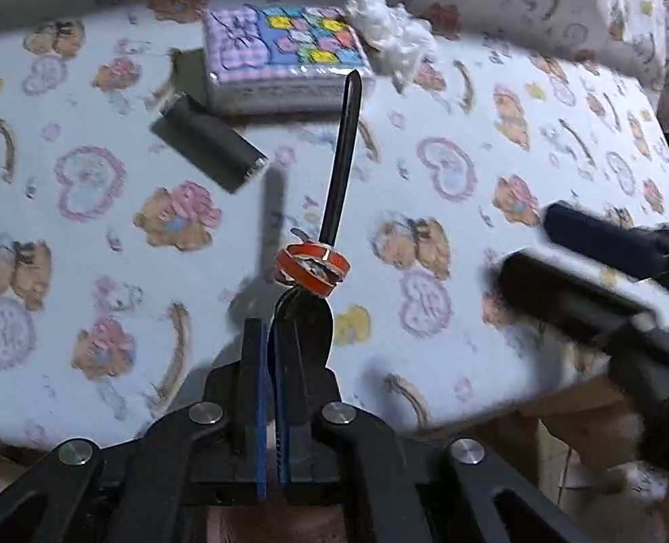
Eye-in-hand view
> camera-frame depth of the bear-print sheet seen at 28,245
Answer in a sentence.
I'd estimate 5.2 inches.
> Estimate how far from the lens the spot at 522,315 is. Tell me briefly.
Looks like 7.3 inches.
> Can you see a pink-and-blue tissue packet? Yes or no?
Yes.
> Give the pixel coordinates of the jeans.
I don't see any jeans in this image.
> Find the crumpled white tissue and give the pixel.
388,32
